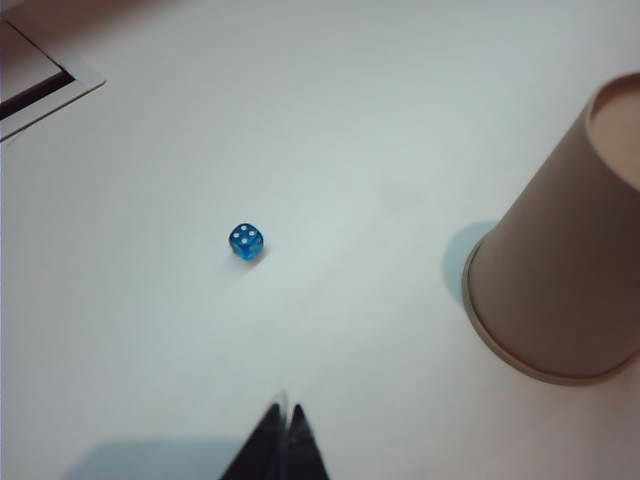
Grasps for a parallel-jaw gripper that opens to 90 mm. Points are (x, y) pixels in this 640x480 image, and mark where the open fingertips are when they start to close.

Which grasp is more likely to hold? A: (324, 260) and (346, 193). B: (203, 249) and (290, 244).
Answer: B

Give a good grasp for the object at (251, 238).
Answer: [[207, 258], [286, 235]]

